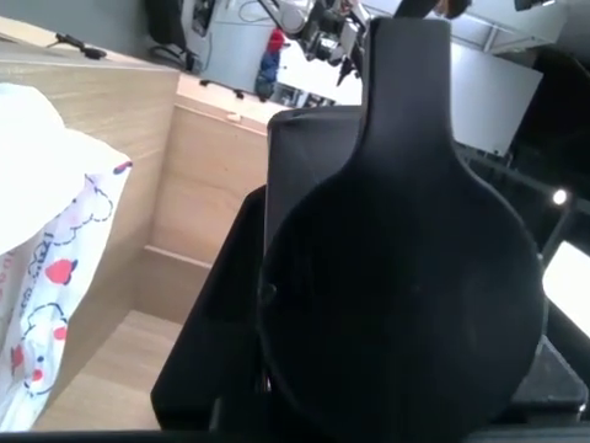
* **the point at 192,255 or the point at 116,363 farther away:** The point at 192,255
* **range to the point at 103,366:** 0.66 m
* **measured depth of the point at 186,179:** 0.74 m
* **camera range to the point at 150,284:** 0.77 m
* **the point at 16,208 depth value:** 0.25 m
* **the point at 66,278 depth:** 0.40 m
